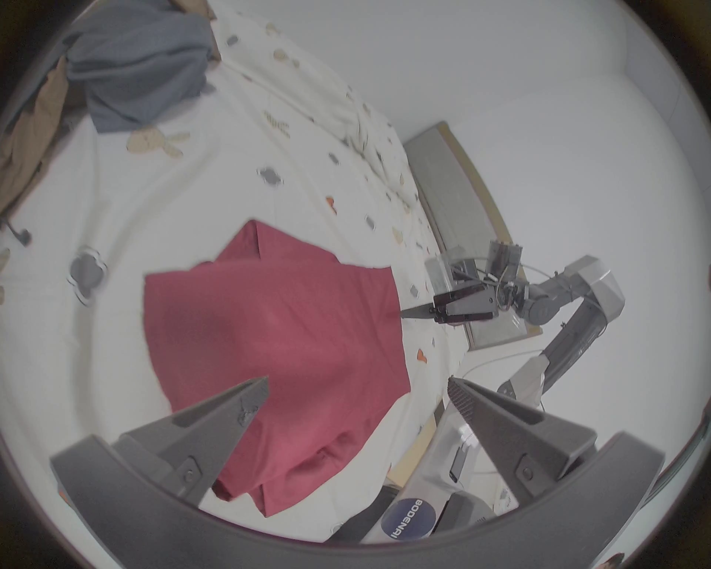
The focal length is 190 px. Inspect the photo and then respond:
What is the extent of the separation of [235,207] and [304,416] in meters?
0.236

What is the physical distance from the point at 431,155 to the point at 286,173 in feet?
4.032

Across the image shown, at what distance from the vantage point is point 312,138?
1.286 ft

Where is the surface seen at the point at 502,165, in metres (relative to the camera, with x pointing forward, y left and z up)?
(0.934, -0.962, 0.796)

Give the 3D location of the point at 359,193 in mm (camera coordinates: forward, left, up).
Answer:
(480, -10, 245)

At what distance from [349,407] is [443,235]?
1.143 meters

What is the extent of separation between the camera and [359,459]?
22.5 centimetres

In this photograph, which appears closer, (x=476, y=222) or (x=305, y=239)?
(x=305, y=239)

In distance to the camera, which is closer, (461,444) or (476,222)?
(461,444)

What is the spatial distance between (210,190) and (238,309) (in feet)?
0.567

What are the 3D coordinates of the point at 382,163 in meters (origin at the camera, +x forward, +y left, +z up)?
(0.610, -0.097, 0.437)

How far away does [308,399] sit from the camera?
5.14 inches

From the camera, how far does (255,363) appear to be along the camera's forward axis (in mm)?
114

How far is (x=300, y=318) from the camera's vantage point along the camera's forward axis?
0.149m

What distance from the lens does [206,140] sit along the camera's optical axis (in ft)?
0.597

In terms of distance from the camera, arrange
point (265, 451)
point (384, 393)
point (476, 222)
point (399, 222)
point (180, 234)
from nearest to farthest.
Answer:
point (265, 451) < point (180, 234) < point (384, 393) < point (399, 222) < point (476, 222)

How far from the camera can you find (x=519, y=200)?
89.7 centimetres

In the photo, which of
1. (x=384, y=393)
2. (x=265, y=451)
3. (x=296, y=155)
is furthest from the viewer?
(x=296, y=155)

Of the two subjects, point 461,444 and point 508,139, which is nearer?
point 461,444

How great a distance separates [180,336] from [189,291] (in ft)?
0.090

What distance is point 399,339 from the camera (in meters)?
0.304

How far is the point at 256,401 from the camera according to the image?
0.077 m

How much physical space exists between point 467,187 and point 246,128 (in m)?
1.168
